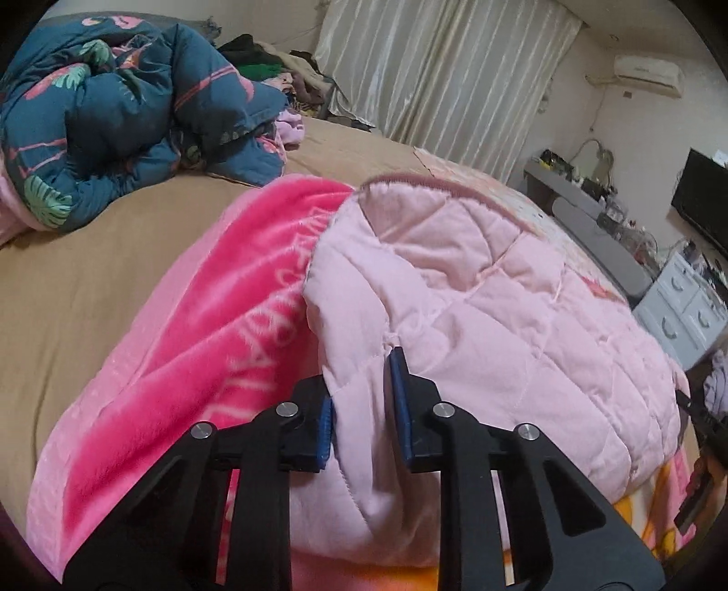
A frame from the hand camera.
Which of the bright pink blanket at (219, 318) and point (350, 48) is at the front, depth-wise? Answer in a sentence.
The closer one is the bright pink blanket at (219, 318).
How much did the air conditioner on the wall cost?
The photo can't show what the air conditioner cost, so I can't tell.
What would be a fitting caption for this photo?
A gripper holds a quilted pale pink item over a bed in a cluttered bedroom.
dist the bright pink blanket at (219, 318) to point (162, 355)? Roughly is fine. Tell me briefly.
Around 7 centimeters.
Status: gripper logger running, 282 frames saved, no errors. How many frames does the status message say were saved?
282 frames
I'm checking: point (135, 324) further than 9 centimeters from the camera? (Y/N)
Y.
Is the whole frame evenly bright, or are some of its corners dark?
Some of the corners are dark, while the middle of the frame is brighter.
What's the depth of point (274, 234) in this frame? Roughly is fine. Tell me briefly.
Roughly 35 centimeters from the viewpoint.
